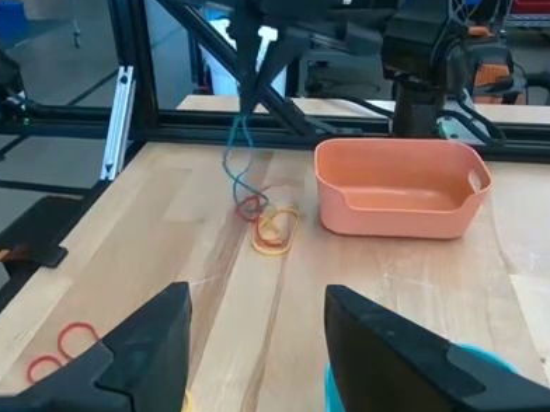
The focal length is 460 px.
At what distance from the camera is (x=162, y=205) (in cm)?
50.0

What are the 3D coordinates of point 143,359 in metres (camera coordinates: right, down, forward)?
(-0.020, 0.023, 0.065)

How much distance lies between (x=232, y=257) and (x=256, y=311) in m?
0.074

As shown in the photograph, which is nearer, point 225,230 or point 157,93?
point 225,230

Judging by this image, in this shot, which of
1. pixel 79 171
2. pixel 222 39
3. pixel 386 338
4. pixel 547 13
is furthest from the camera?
pixel 547 13

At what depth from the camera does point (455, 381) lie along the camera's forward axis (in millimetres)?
66

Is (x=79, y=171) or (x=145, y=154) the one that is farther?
(x=79, y=171)

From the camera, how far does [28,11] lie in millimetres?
3961

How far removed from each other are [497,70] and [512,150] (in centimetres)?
161.3

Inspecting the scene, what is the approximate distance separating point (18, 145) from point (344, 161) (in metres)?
2.629

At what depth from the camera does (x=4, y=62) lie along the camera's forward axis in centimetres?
61.0

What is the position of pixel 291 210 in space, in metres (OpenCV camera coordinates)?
(0.016, 0.006, 0.494)

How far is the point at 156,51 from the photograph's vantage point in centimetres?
58.8

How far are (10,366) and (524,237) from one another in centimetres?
46.3

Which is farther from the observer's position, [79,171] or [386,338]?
[79,171]

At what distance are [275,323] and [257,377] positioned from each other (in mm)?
53

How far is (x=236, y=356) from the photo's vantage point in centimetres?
33.1

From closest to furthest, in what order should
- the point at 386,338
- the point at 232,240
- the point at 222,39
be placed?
the point at 386,338 → the point at 232,240 → the point at 222,39

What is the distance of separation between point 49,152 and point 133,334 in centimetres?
272.9

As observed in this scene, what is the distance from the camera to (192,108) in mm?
722

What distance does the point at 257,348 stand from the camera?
33.9 cm

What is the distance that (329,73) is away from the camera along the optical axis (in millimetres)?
2928

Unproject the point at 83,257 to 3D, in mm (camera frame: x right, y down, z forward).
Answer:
(-187, 50, 423)
